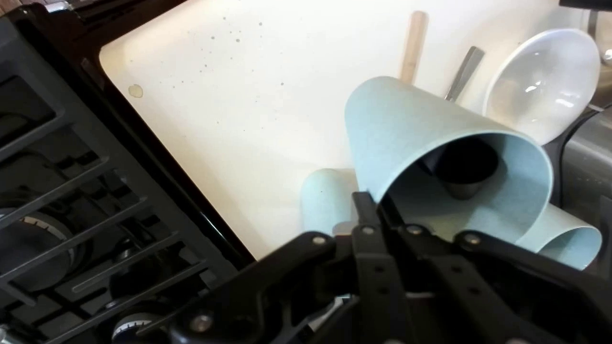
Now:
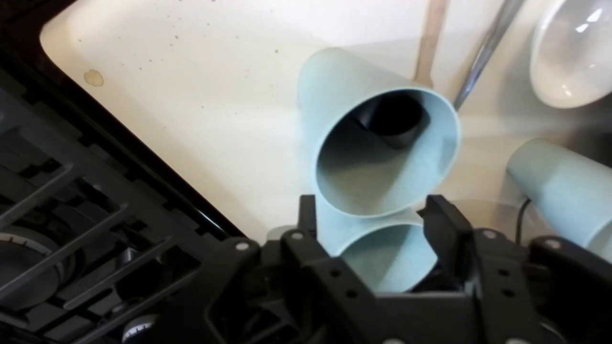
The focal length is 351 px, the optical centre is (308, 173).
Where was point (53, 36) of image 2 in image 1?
[110, 56]
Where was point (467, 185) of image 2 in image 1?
hidden
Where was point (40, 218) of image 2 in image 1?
[62, 207]
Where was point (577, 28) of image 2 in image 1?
[525, 89]
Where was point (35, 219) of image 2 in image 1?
[57, 208]
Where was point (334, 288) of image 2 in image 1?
on the gripper
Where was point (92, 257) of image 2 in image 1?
[100, 248]
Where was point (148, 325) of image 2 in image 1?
[140, 322]
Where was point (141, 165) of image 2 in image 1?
[160, 167]
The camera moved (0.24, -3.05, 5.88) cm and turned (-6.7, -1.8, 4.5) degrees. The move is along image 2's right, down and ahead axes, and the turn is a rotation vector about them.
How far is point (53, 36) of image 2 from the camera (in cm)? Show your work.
Match in image 1: (110, 56)
Lens distortion: small
Corrected for the turn = (110, 56) rotated by (6.7, 1.8, -4.5) degrees = (106, 27)
Shift in x = 106 - 53 = 53 px
Pixels from centre = 106 - 308 = -202 px
Depth = (focal length * move right - pixels from centre * move ahead) / shift = (351 * 0.24 - (-202) * 5.88) / 53 = (84.24 - (-1187.76)) / 53 = 1272 / 53 = 24.0 cm
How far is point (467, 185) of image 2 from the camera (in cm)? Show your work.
Match in image 1: hidden, so can't triangulate
Estimated depth ≈ 42.4 cm
